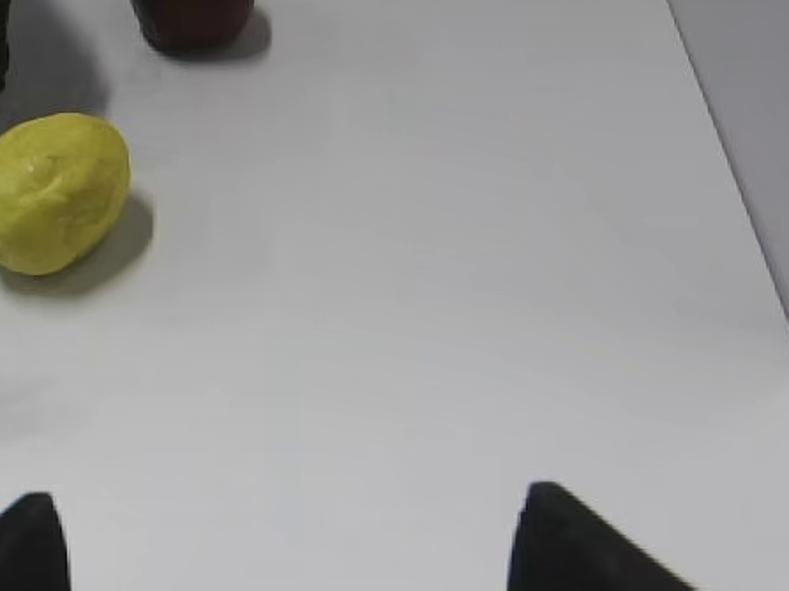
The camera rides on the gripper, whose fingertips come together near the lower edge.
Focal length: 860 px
For the fingertips to be even with the lemon, the arm must advance 31 cm.
The side offset from the fingertips to the lemon works out to 11 cm to the left.
